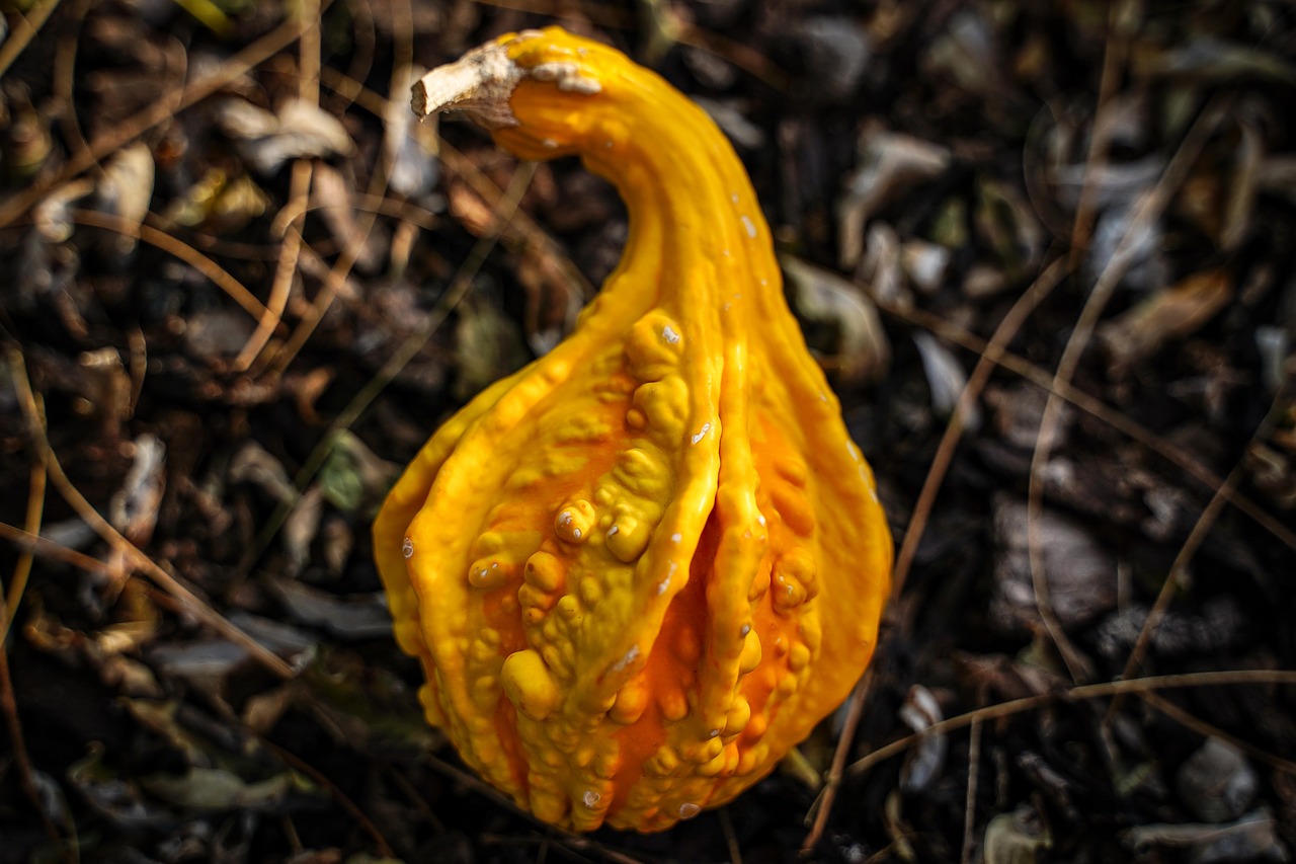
Q: Size comparison between the dry brown leaf located at (x=1165, y=318) and the warty gourd located at (x=639, y=489), please. Which is bigger?
A: the warty gourd
Q: Which is nearer to us in this shot, the dried twig located at (x=1073, y=360) or the warty gourd located at (x=639, y=489)?
A: the warty gourd
Q: gripper aperture needed for the dry brown leaf located at (x=1165, y=318), in centimeters?
A: about 1.1 centimeters
Q: How wide should I open the fingers to get around the warty gourd located at (x=639, y=489), in centimeters?
A: about 7.5 centimeters
Q: How long would the dried twig located at (x=1073, y=360) be if I held it up to a ruler, in centimeters?
A: about 12.9 centimeters
Q: What's the camera's distance to the dry brown leaf located at (x=1165, y=318), in centimeters?
A: about 23.9 centimeters
